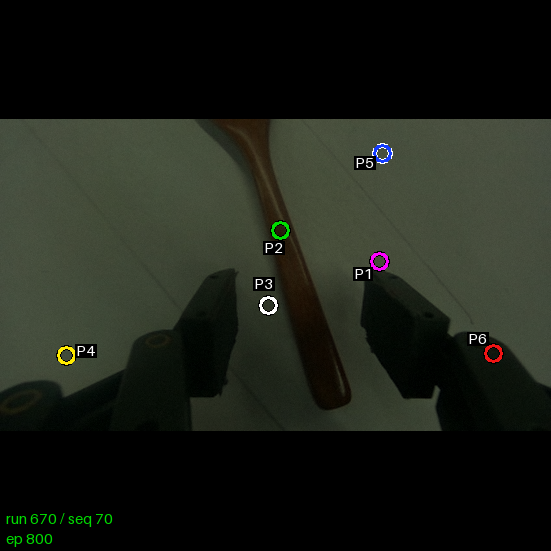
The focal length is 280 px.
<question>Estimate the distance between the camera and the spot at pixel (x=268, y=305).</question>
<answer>4.9 in</answer>
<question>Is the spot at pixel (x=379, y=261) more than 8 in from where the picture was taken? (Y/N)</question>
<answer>N</answer>
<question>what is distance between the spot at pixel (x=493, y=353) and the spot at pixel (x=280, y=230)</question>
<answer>3.2 in</answer>
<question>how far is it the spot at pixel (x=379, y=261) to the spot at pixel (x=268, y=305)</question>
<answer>2.0 in</answer>
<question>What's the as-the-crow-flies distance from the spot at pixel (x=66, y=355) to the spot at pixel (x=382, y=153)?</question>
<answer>6.5 in</answer>
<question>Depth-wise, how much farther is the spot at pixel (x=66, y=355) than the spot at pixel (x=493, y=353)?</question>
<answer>2.6 in</answer>
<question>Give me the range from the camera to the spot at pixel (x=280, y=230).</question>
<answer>4.6 in</answer>
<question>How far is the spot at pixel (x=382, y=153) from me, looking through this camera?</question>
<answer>4.8 in</answer>
